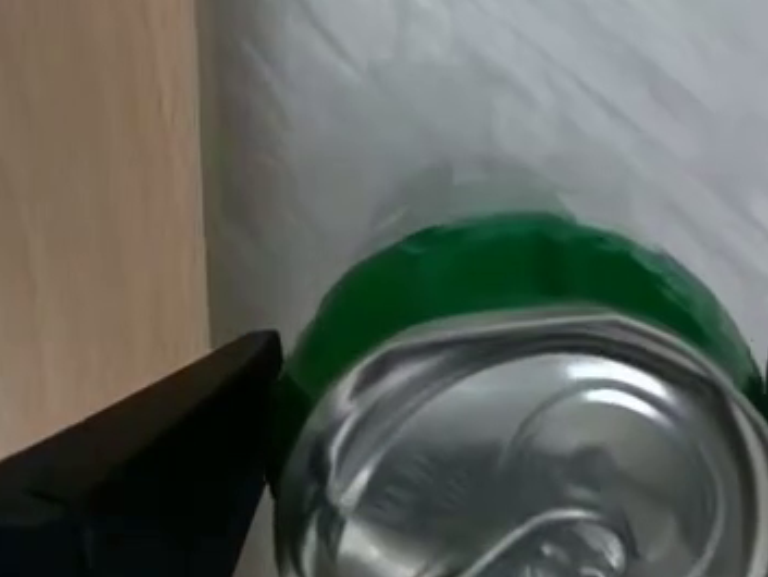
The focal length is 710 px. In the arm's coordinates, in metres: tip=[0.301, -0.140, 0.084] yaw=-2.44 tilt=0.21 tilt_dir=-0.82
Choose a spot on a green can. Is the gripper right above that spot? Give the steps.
Green can: at (525, 443)
Spot straight below the gripper: (539, 366)
Error right in the image ≈ -0.004 m
Error up in the image ≈ -0.002 m
Image right, in the arm's axes = (cos(yaw), sin(yaw)) = (cos(-2.44), sin(-2.44)) = (-0.764, -0.645)
Image up, in the arm's axes = (-sin(yaw), cos(yaw)) = (0.645, -0.764)
Move = error right × image right + error up × image up = -0.004 × (-0.764, -0.645) + (-0.002) × (0.645, -0.764) = (0.002, 0.004) m
Goal = tip + move = (0.301, -0.140) + (0.002, 0.004) = (0.303, -0.136) m
Length of the move = √(0.002² + 0.004²) = 0.004 m
Lined up (within 0.02 m)? 0.004 < 0.02, so yes
